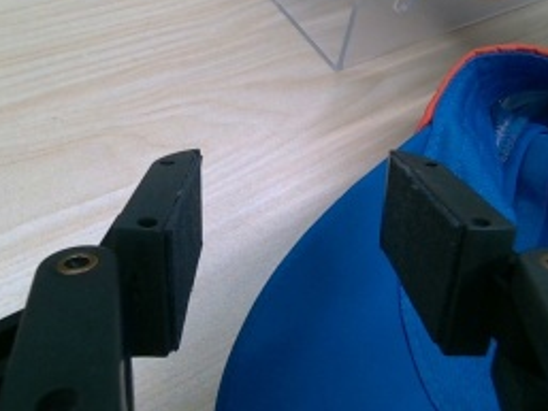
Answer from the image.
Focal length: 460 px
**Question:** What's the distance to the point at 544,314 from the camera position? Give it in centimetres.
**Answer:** The point at 544,314 sits about 6.2 centimetres away.

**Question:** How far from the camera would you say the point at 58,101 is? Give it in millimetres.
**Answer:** Approximately 194 millimetres.

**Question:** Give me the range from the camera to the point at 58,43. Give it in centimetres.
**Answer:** 21.1 centimetres.

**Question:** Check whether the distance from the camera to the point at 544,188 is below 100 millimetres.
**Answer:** no

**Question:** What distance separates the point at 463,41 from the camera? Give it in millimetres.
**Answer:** 244 millimetres, roughly.

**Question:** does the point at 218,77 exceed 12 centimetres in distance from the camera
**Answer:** yes

